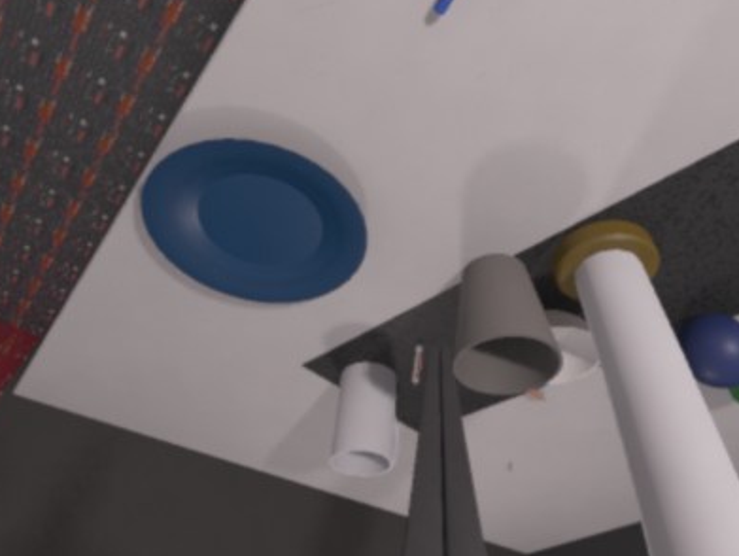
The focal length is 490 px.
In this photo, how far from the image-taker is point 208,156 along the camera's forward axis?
1.224 feet

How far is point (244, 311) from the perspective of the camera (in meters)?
0.537

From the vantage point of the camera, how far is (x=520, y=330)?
0.372 m

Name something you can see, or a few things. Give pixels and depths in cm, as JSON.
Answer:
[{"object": "mug", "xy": [365, 420], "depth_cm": 54.6}, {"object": "pen", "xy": [418, 362], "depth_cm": 57.2}, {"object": "ball", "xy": [719, 350], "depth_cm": 44.0}, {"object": "plate", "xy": [254, 220], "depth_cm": 43.2}, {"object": "cup", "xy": [503, 312], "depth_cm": 38.6}]

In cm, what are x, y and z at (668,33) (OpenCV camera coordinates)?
(19.3, -15.8, 28.4)

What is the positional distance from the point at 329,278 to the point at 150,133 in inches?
41.76

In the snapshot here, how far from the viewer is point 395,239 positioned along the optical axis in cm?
44.2

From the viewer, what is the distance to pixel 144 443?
30.17 inches

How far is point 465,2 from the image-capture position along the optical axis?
11.14 inches

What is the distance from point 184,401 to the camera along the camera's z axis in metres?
0.692

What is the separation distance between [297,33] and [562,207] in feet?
0.822

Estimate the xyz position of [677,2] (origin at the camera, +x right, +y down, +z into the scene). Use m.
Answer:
(0.191, -0.171, 0.270)

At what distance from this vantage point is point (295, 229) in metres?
0.437
